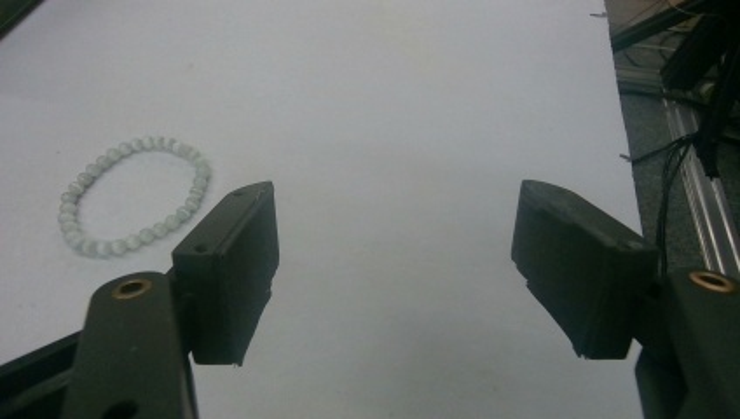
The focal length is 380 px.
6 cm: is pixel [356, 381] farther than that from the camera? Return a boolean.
True
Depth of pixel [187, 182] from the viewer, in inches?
7.1 in
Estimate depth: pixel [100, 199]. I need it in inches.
6.9 in
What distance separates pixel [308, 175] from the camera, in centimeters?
18.4 cm
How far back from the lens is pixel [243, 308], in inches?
3.1 in
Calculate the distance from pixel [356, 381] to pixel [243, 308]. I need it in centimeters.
7.4 cm
